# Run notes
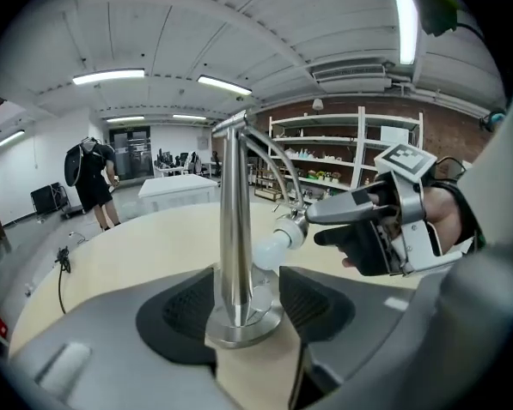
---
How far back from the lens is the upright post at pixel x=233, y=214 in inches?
4.3 inches.
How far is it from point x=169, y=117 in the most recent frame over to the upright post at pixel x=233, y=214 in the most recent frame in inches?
Approximately 232.8 inches.
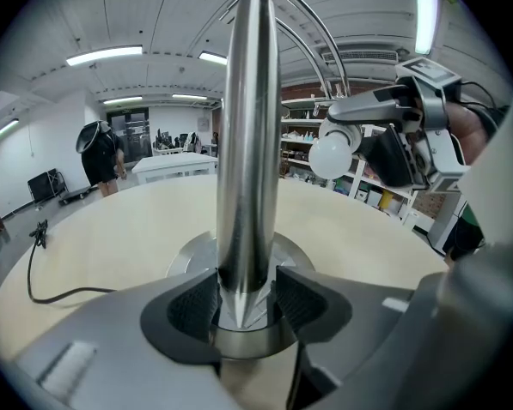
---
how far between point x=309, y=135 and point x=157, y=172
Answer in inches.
Just about 105.9 inches.
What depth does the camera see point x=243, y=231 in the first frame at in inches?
4.5 inches.
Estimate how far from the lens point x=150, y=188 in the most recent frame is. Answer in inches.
15.0 inches from the camera.
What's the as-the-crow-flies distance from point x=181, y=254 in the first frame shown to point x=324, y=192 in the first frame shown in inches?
About 113.1 inches, straight-line.
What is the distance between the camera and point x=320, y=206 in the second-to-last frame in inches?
5.8 inches.
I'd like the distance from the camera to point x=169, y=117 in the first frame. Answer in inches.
Around 147.5 inches.
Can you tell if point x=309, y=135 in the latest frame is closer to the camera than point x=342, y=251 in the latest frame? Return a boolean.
False
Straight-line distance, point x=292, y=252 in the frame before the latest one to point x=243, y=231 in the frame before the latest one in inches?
That's roughly 9.4 inches.
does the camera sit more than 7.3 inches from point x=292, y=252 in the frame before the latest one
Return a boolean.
True
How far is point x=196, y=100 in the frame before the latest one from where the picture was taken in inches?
129.5 inches, roughly.
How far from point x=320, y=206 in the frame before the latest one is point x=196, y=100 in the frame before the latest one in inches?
Somewhere around 199.2 inches.
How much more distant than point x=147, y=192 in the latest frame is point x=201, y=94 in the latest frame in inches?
It's 134.4 inches farther away.
